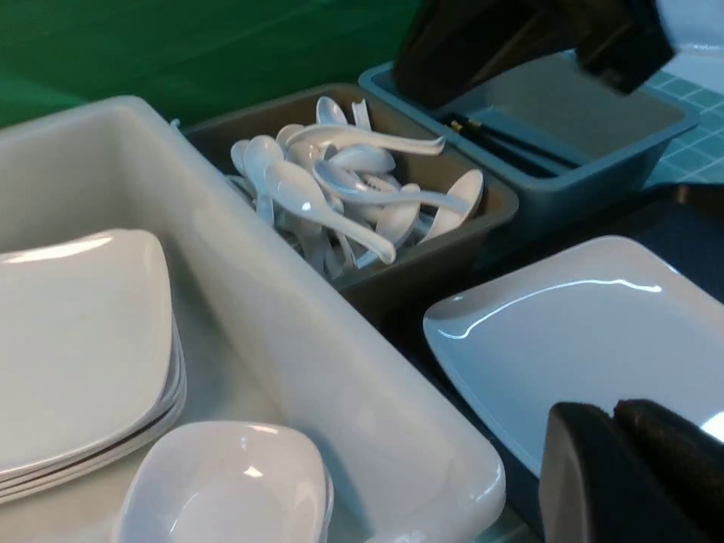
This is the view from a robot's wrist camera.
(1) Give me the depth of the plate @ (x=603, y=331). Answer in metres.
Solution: 0.587m
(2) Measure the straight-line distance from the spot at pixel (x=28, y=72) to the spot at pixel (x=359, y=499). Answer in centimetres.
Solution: 45.7cm
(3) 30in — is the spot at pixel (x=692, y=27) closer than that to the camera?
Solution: nope
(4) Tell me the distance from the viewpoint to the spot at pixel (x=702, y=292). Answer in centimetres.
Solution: 60.3cm
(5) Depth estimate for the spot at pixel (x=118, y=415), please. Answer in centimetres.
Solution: 46.8cm
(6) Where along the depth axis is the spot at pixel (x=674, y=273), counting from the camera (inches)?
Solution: 24.4in
